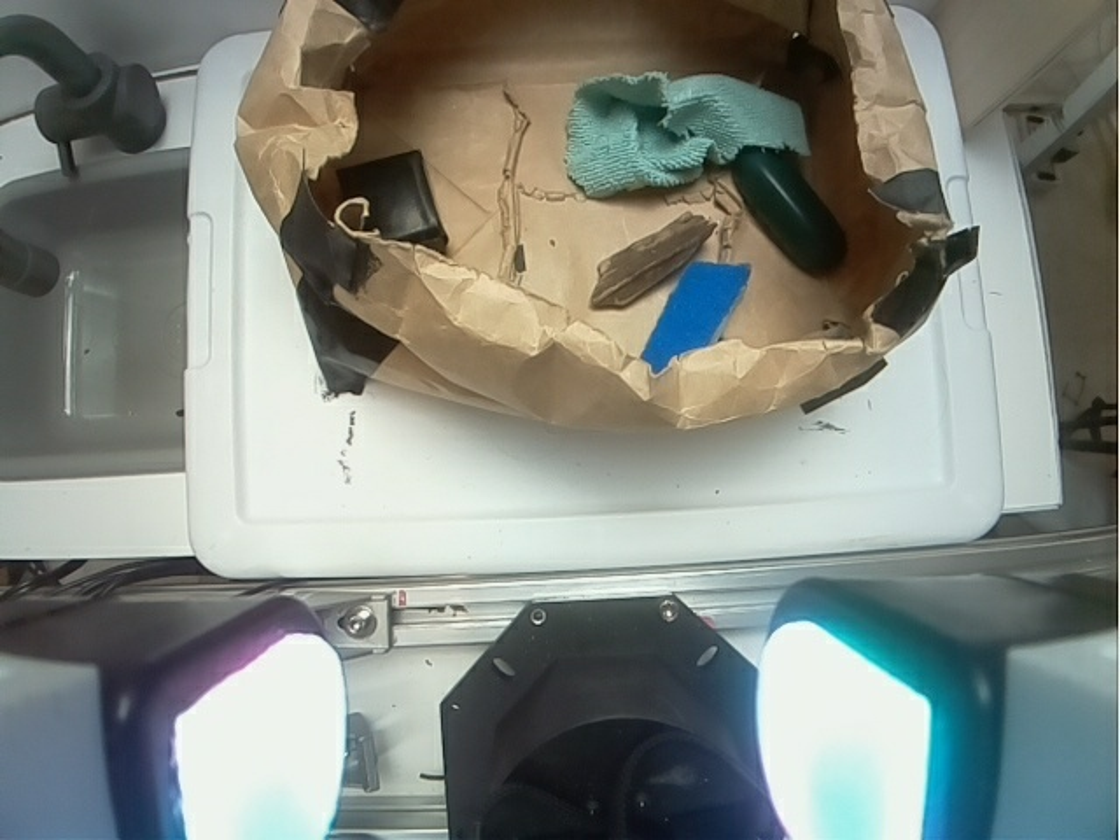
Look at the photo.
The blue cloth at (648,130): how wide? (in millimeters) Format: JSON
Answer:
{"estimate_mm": 45}
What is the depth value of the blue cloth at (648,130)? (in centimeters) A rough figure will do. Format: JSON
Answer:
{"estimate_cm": 27}
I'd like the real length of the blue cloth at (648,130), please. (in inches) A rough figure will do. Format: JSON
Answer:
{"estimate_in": 4}
